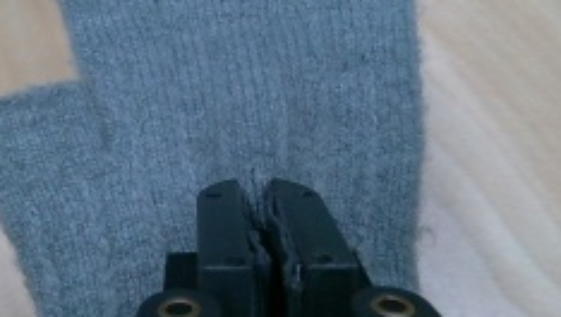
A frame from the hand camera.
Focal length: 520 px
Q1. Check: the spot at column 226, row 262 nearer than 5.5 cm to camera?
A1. No.

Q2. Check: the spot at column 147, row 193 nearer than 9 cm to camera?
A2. No.

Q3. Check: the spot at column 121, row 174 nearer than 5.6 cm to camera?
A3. No.

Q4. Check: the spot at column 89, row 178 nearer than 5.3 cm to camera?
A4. No.

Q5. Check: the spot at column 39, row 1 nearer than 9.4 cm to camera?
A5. No.

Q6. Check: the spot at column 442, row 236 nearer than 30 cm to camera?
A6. Yes.

